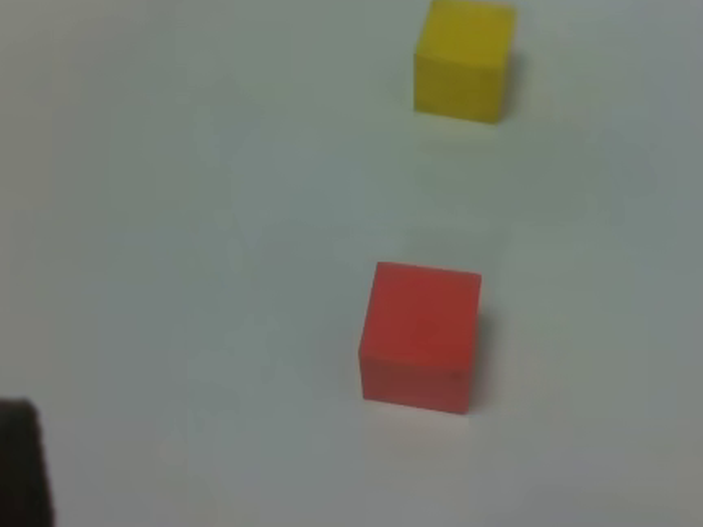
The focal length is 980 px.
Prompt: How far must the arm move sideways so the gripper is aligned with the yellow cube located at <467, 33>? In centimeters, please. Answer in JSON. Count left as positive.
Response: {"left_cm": -5}

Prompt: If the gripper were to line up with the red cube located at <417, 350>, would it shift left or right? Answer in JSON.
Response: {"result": "right"}

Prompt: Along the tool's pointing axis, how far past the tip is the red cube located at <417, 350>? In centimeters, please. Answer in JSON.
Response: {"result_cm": 21}

